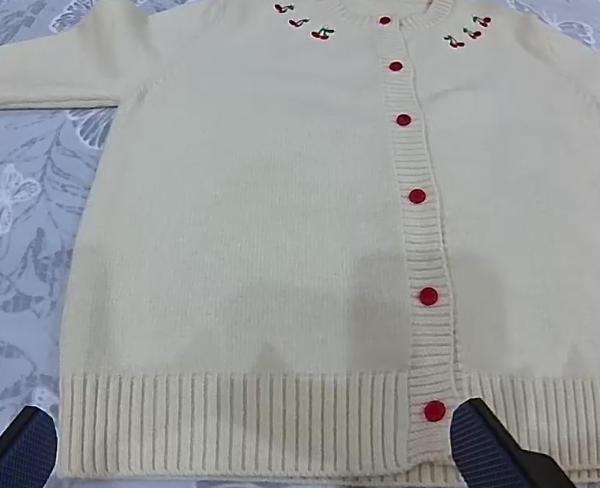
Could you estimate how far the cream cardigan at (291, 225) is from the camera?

around 34 centimetres

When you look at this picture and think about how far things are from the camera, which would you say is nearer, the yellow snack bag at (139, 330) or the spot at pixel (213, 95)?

not in frame

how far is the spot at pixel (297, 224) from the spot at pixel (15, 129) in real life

around 31 centimetres

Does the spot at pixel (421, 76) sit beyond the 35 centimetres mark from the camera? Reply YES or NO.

YES

